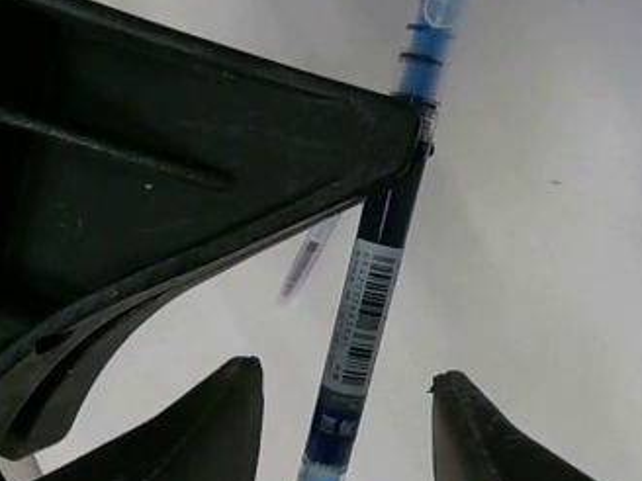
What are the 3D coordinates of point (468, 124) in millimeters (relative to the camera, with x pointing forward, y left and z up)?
(348, -67, 52)

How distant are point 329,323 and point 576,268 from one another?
15.2cm

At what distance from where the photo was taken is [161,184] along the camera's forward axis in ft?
0.47

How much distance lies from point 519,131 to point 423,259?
0.264 ft

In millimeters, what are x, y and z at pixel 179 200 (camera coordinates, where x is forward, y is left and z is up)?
(144, 26, 7)

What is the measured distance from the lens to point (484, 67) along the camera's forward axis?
0.34 metres

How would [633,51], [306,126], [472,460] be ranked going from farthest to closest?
1. [633,51]
2. [306,126]
3. [472,460]

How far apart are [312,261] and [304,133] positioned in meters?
0.29

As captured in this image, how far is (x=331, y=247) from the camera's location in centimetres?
41.6

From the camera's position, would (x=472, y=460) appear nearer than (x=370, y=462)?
Yes

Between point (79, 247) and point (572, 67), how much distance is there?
0.754ft

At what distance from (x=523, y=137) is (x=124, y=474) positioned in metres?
0.27

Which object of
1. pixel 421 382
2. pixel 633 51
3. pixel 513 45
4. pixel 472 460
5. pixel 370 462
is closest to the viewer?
pixel 472 460

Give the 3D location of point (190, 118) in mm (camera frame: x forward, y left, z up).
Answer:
(144, 23, 22)

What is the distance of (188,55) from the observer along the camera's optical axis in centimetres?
14.3

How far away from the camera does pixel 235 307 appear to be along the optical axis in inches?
18.89

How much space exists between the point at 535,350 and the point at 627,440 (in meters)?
0.06

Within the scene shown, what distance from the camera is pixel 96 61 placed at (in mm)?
148

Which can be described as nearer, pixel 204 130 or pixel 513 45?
pixel 204 130

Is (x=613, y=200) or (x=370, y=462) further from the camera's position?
(x=370, y=462)

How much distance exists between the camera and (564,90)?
31.4 centimetres

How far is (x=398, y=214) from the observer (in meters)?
0.14

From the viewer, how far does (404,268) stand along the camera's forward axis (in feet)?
1.26
